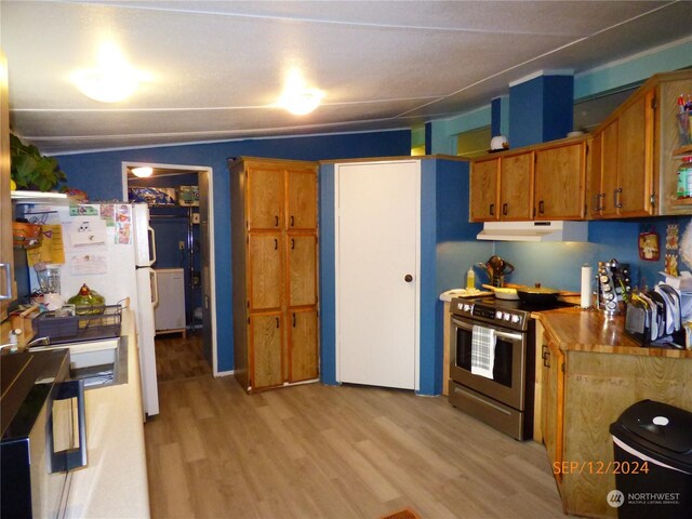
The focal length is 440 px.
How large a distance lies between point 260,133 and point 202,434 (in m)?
2.80

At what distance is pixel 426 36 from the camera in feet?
6.91

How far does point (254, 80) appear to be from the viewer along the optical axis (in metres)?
2.40

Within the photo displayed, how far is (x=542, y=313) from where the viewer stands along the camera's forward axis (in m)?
2.92

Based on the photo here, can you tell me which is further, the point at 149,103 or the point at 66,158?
the point at 66,158

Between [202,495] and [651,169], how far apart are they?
291 centimetres

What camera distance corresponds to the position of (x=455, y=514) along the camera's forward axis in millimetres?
2279

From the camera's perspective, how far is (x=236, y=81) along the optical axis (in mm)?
2377

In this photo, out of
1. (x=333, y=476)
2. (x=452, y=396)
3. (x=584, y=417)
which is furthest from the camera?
(x=452, y=396)

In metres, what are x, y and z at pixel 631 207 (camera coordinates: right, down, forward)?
(1.50, -0.28, 2.29)

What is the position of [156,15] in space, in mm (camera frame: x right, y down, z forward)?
(-667, -857, 1531)

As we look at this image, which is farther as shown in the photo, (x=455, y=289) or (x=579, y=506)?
(x=455, y=289)

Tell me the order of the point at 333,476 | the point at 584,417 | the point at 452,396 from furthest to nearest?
the point at 452,396, the point at 333,476, the point at 584,417

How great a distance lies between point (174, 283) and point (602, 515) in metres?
5.35

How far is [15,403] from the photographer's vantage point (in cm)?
80

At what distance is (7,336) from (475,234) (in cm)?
347

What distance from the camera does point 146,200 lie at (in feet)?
19.4

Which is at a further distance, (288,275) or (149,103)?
(288,275)

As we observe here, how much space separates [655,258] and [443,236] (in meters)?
1.55

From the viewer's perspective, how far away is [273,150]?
4730 mm

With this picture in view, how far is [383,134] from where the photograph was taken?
5262 millimetres

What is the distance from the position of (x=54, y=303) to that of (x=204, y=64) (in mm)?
1898

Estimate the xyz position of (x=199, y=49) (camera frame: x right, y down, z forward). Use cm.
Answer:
(-63, -90, 187)
